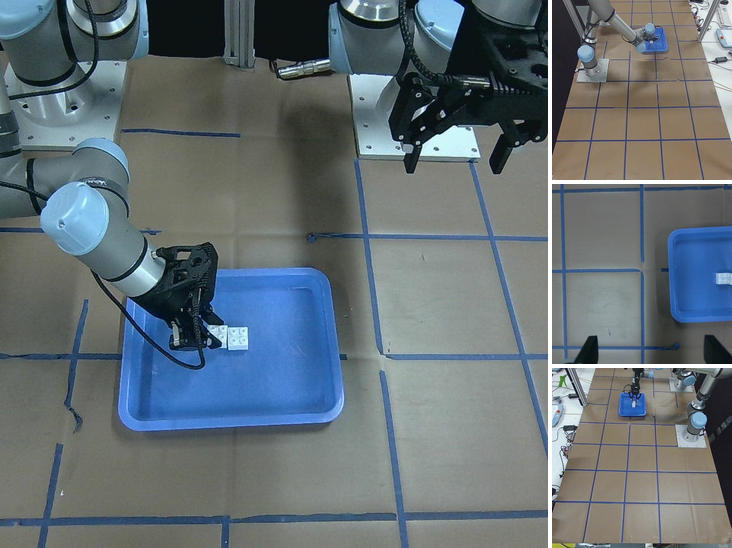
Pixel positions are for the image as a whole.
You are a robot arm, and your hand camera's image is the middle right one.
Question: Lateral offset, tool tip to the blocks seen at (723, 279) (centimetres)? Tell me briefly.
Answer: For the blocks seen at (723, 279): 23.1 centimetres right.

Question: After a 14 centimetres push forward along its pointing axis, is the end effector still shy of the blocks seen at (723, 279)? Return a boolean.
Answer: True

Question: I'm the arm. In my wrist camera, how far is the blocks seen at (723, 279) above or below where I'm pointing (centimetres)? Tell me briefly.
Answer: Approximately 0.5 centimetres up.

